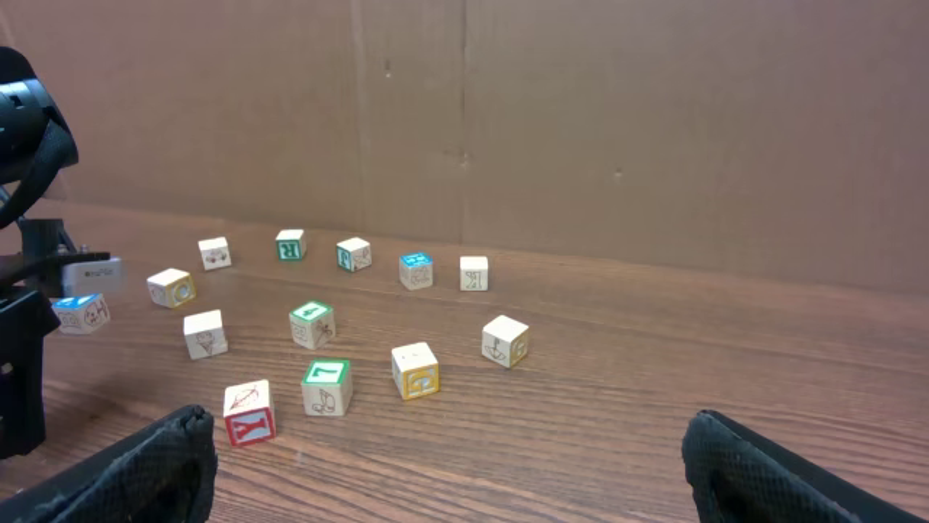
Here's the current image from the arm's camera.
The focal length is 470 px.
> For a viewer looking at a mirror reflection of this photo, which item sits on the left-hand side, the pale cube near x=327, y=379 or the white cube near x=504, y=346?
[A] the white cube
[B] the pale cube
[A] the white cube
> If the pale cube near x=327, y=379 were mistakenly moved to exactly where the white cube near x=504, y=346 is, would it shift to the left or right?
[A] right
[B] left
[A] right
